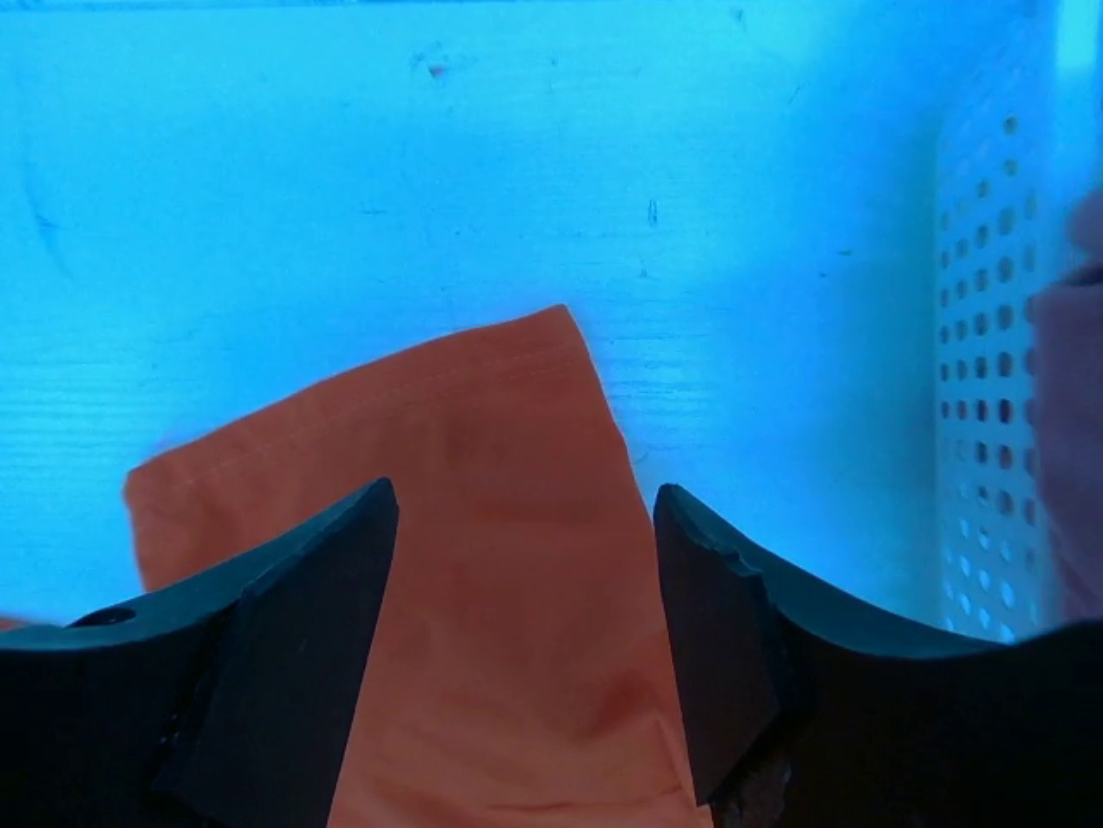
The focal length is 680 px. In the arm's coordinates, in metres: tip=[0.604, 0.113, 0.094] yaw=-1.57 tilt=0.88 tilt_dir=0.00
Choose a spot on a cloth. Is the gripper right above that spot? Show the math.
Cloth: pixel (519, 708)
Going straight down, the gripper lands at: (533, 474)
Gap right in the picture ~ -0.004 m
Gap up in the picture ~ -0.078 m
Picture right, in the arm's axes = (cos(yaw), sin(yaw)) = (cos(-1.57), sin(-1.57)) = (0.001, -1.000)
Picture up, in the arm's axes = (-sin(yaw), cos(yaw)) = (1.000, 0.001)
Move = gap right * picture right + gap up * picture up = -0.004 * (0.001, -1.000) + (-0.078) * (1.000, 0.001) = (-0.078, 0.004) m
New position = tip + move = (0.604, 0.113) + (-0.078, 0.004) = (0.526, 0.117) m
Distance to move = sqrt((-0.078)**2 + 0.004**2) = 0.078 m
Lined up (within 0.02 m)? 0.078 >= 0.02, so no
